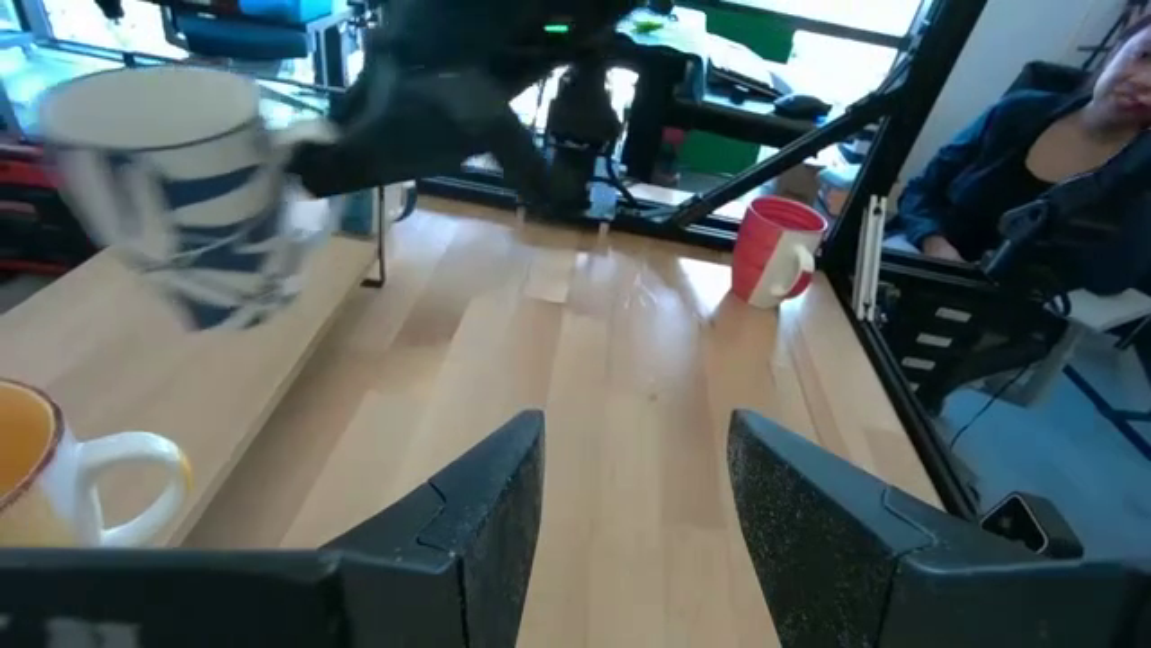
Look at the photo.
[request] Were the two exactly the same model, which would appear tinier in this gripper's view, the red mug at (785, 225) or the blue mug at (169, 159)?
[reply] the red mug
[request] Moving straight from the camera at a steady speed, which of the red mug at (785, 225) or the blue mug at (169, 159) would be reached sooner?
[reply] the blue mug
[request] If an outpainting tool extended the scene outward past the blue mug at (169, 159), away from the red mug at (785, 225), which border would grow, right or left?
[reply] left
